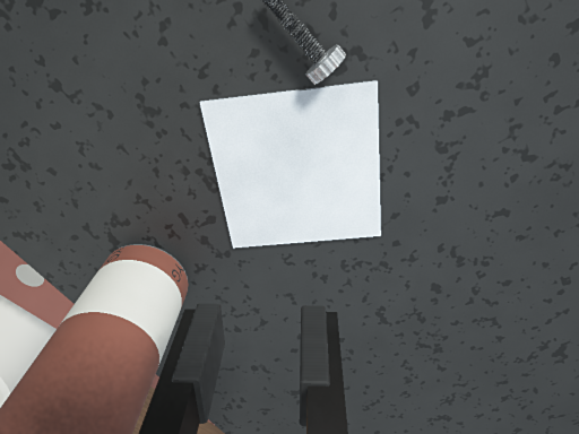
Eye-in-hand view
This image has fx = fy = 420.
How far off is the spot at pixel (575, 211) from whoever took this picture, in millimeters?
234 millimeters.
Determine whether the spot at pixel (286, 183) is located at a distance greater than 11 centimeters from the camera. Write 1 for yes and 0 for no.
1
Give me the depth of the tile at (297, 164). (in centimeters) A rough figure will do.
22 centimeters.
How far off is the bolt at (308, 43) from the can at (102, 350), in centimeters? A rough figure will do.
16 centimeters.
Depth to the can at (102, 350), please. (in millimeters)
184 millimeters.
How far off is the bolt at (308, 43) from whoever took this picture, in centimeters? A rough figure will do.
19 centimeters.
